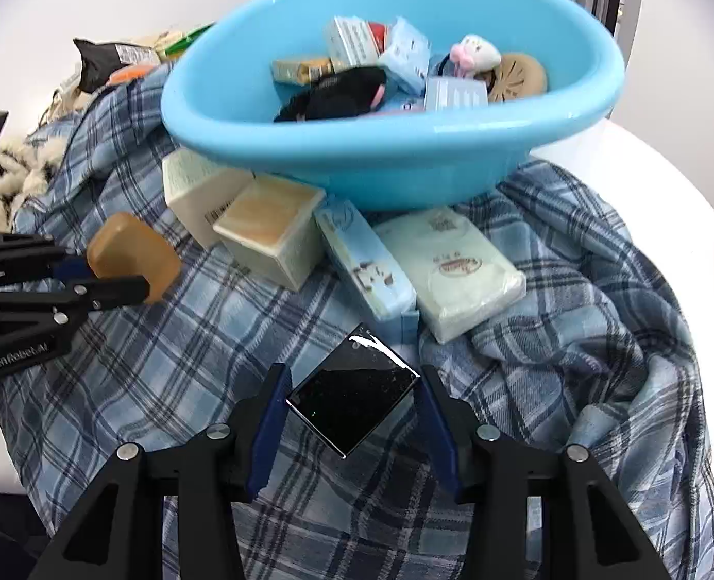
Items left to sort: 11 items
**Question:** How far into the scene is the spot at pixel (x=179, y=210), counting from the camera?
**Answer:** 17.6 centimetres

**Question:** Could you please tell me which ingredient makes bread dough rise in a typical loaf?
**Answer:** Yeast.

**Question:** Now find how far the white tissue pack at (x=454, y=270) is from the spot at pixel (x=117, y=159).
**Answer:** 28.5 centimetres

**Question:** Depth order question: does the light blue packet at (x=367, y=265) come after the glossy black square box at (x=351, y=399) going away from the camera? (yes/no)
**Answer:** yes

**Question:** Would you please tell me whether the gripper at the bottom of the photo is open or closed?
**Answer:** Its jaws are apart, with a shiny black square item between them.

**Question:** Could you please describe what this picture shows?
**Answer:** A light blue tub of small items stands on a rumpled plaid cloth with several small boxes and packs in front of it, while black robotic grippers reach in from the bottom and left.

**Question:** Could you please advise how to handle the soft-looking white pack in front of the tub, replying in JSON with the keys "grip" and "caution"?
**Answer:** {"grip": "hold it gently by two opposite sides", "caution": "avoid squeezing hard, as the wrapping may crumple or tear"}

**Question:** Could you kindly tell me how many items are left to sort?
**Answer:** There are 11 items left to sort.

